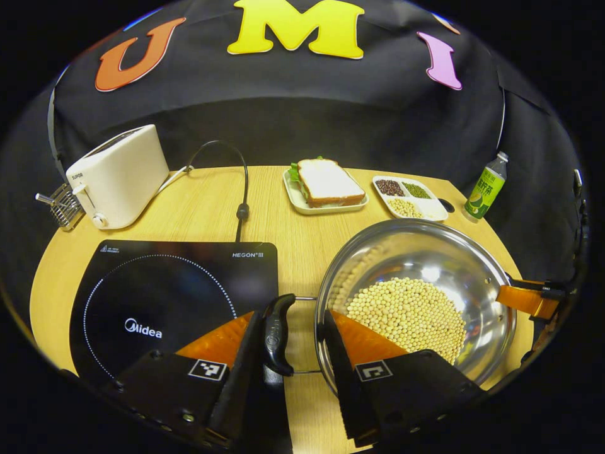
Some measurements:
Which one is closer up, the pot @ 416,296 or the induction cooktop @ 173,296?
induction cooktop
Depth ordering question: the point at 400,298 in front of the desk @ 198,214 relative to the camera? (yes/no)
yes
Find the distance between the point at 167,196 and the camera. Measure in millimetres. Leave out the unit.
338
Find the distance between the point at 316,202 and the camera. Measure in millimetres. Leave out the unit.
315
